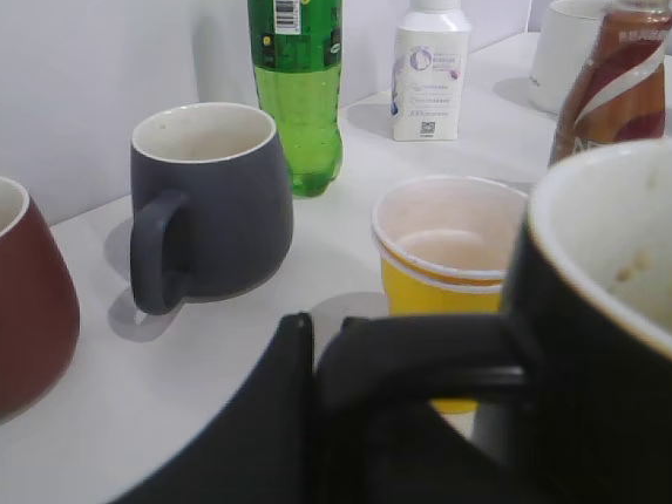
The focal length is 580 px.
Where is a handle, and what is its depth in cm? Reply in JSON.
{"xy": [160, 287], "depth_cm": 27.3}
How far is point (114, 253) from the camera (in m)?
0.363
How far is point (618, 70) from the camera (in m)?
0.333
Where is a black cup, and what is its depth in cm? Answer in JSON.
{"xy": [578, 366], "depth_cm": 7.3}
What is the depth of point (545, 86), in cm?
54.5
